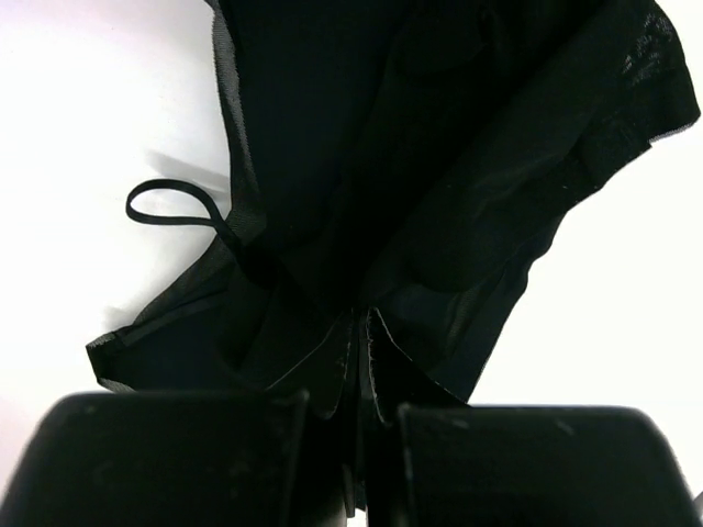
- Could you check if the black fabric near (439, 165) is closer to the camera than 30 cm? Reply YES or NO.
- YES
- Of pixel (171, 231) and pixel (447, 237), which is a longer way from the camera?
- pixel (171, 231)
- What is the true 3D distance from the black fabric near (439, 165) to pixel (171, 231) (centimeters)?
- 12.1 cm
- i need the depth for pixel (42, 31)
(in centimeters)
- 17.1 cm
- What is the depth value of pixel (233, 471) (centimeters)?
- 3.1 cm
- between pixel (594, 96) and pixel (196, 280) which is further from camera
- pixel (196, 280)
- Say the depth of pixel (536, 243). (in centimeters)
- 17.3 cm
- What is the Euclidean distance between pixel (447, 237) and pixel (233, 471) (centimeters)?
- 12.9 cm
